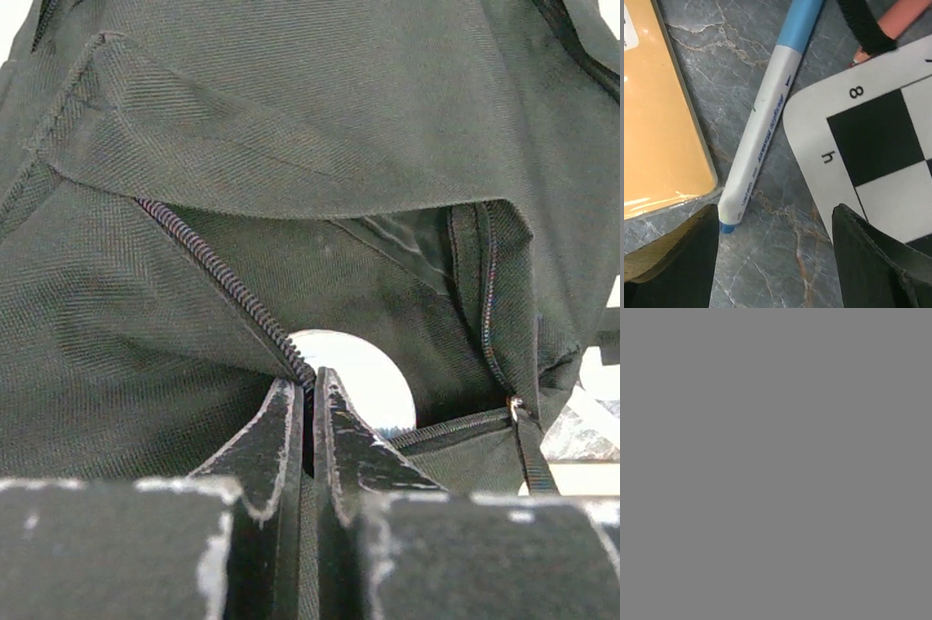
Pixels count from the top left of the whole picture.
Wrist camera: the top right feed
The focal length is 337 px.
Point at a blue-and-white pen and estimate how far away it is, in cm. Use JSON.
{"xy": [766, 132], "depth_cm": 15.5}
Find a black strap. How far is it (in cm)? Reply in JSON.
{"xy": [859, 21], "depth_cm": 15.1}
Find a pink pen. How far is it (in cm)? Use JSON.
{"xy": [905, 7], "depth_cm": 14.4}
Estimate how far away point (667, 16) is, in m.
0.154
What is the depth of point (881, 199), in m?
0.168
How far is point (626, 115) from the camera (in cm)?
15.6
